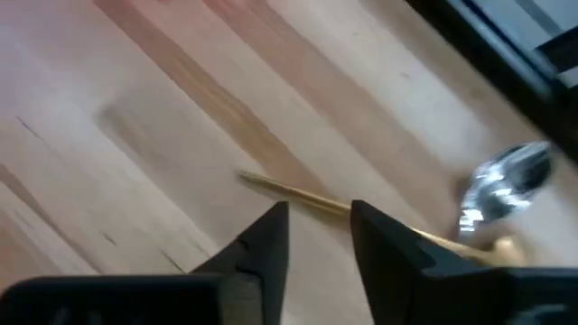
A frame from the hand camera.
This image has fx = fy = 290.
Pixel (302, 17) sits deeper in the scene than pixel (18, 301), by 5.5 inches.
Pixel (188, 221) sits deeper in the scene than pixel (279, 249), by 2.9 inches.
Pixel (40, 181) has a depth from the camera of 5.5 inches.
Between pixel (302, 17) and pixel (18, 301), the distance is 7.1 inches.
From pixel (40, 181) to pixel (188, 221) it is 2.9 inches.
